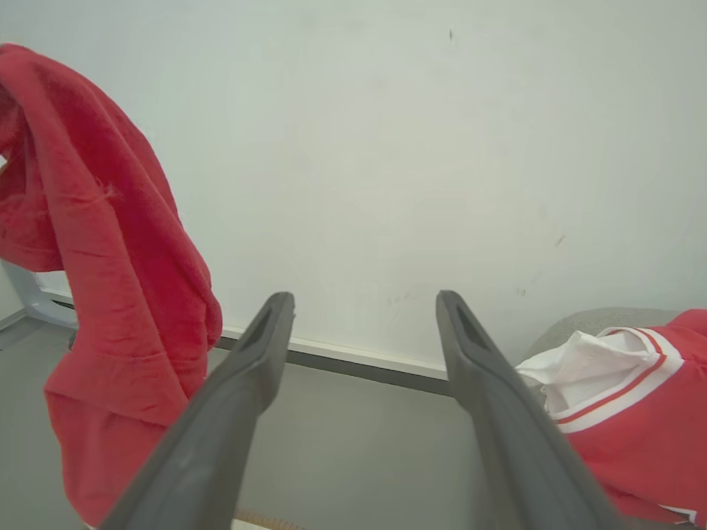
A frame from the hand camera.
Question: Checking: how far is point (332, 169) from point (394, 317)? Report lengths in inches.
Answer: 10.5

Question: Distance of point (355, 358) from the lens? Report lengths in inches.
Answer: 26.7

Question: Which object, point (546, 169) or point (120, 76), has more distance to the camera?
Answer: point (120, 76)

Question: which of point (685, 127) and point (652, 424) does the camera see from farther away
Answer: point (685, 127)

Question: Point (355, 358) and point (685, 127): distance? Report lengths in inches.
Answer: 23.1

Question: Estimate the distance that separates point (546, 169) and point (120, 76). Report lengths in inches.
Answer: 26.0

